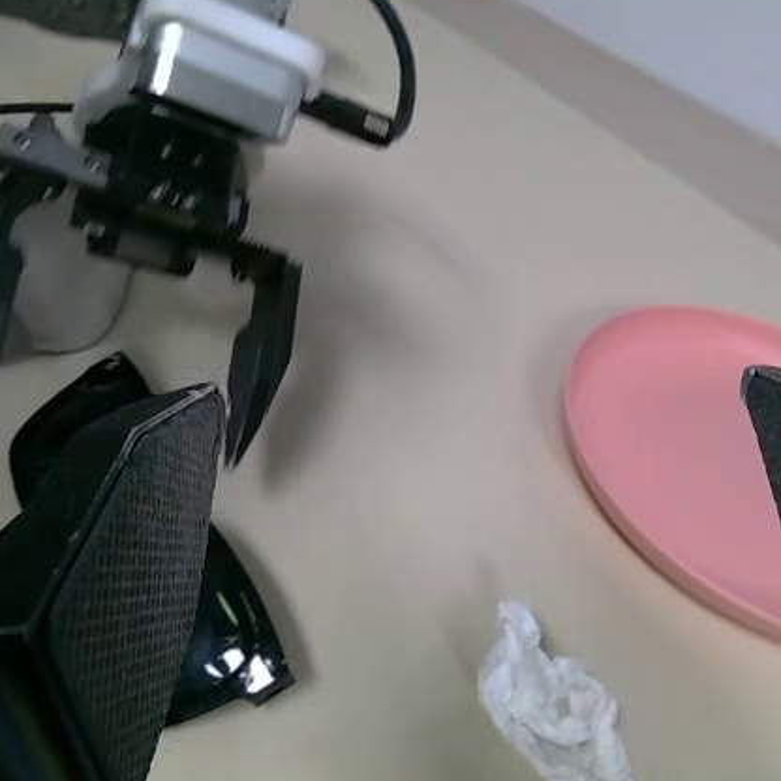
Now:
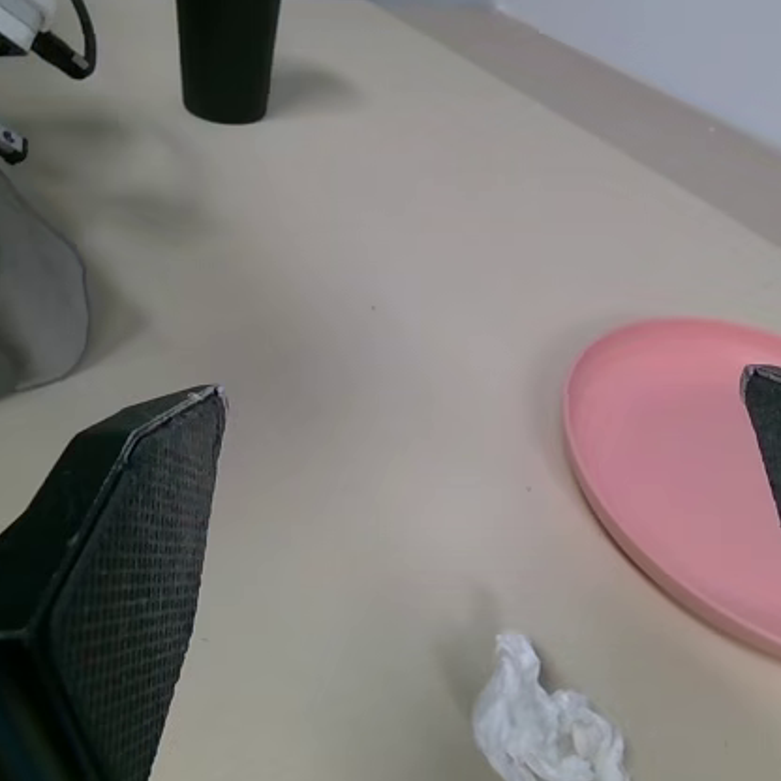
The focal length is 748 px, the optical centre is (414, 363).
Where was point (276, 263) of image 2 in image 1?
[286, 243]
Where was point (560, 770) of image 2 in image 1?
[558, 729]
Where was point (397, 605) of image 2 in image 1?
[405, 575]
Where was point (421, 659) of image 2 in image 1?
[428, 627]
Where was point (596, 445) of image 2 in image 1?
[594, 429]
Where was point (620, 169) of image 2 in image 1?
[621, 159]
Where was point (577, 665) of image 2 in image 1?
[573, 637]
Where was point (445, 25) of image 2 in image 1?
[450, 6]
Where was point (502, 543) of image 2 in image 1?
[504, 520]
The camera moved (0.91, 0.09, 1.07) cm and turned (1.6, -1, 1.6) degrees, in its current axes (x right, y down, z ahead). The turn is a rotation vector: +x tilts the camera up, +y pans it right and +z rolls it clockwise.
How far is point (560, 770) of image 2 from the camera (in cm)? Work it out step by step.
Match in image 1: (558, 729)
Lens distortion: small
With the camera's turn undone = (558, 729) rotated by (-1.6, 1, -1.6) degrees = (584, 752)
Parallax in x = 584 - 560 = 24 px
Pixels from centre = 584 - 414 = 170 px
Depth = (focal length × move right - pixels from centre × move ahead) / parallax = (748 × 0.91 - 170 × 1.07) / 24 = (680.68 - 181.9) / 24 = 498.78 / 24 = 20.8 cm
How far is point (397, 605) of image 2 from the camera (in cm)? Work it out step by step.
Match in image 1: (405, 575)
Lens distortion: small
With the camera's turn undone = (405, 575) rotated by (-1.6, 1, -1.6) degrees = (424, 598)
Parallax in x = 424 - 397 = 27 px
Pixels from centre = 424 - 414 = 10 px
Depth = (focal length × move right - pixels from centre × move ahead) / parallax = (748 × 0.91 - 10 × 1.07) / 27 = (680.68 - 10.7) / 27 = 669.98 / 27 = 24.8 cm
